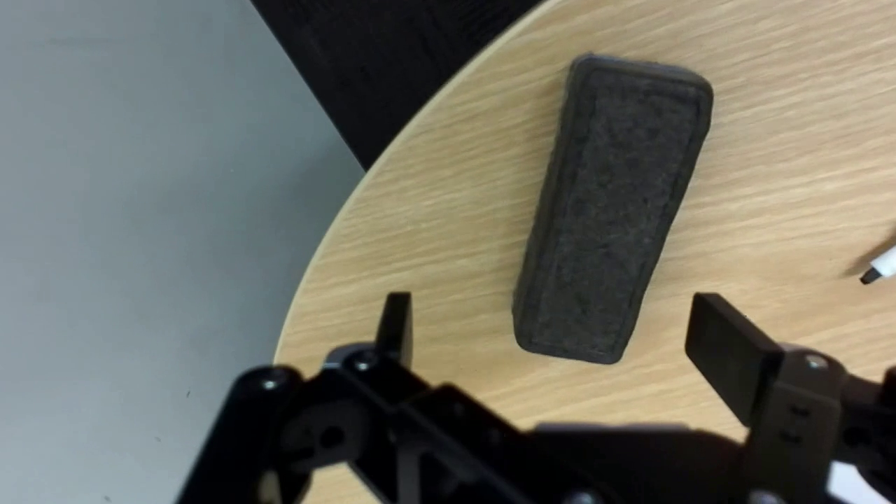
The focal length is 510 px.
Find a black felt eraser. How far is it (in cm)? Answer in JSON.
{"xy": [635, 113], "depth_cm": 18.2}
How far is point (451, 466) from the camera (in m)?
0.083
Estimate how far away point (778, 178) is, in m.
0.213
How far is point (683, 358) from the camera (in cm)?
26.0
